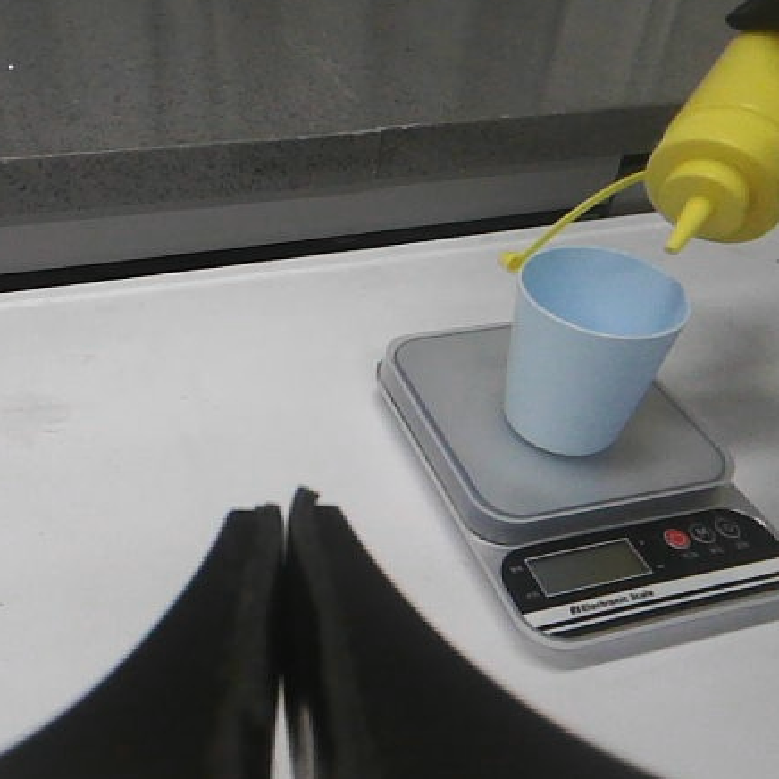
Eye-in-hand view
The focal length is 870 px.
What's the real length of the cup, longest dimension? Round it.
10 centimetres.

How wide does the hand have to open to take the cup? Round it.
Around 7 centimetres across.

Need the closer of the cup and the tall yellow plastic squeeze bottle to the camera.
The tall yellow plastic squeeze bottle is closest.

